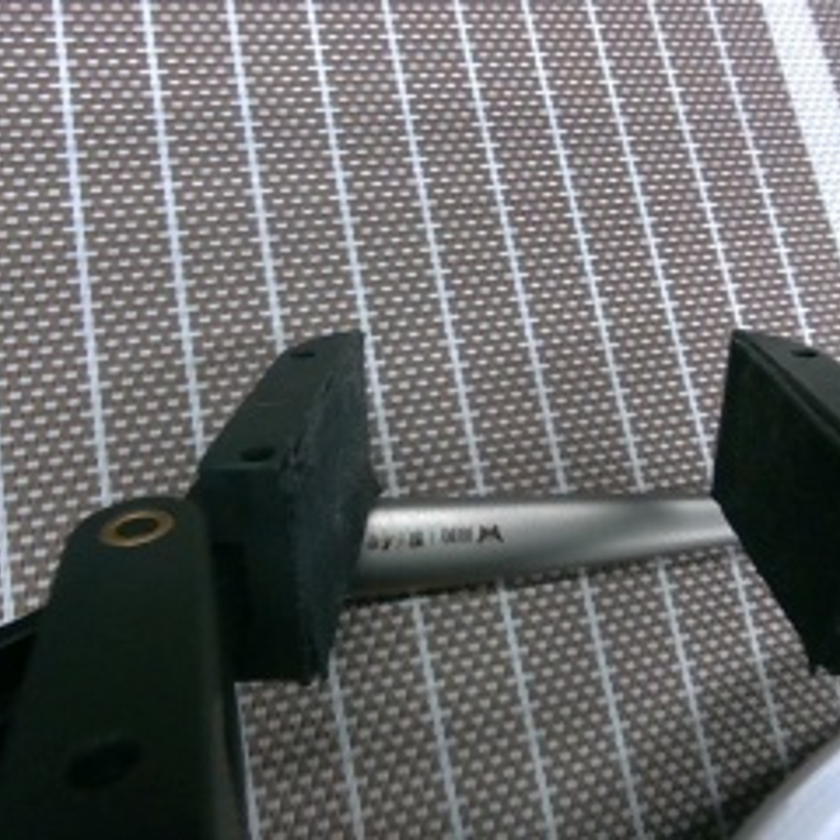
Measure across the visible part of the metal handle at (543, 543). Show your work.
Physical size ≈ 1.1 cm
Endpoints: (542, 499), (544, 573)
Size in pixels = √((544 - 542)² + (573 - 499)²) = 74 px
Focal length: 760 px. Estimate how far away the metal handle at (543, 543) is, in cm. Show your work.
Depth = focal length · physical size / size in pixels = 760 · 1.1 / 74 = 11.3 cm
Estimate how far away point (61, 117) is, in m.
0.11
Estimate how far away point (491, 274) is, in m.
0.12
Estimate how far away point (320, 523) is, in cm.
7.9
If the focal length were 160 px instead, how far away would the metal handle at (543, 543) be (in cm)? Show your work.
Depth = focal length · physical size / size in pixels = 160 · 1.1 / 74 = 2.4 cm
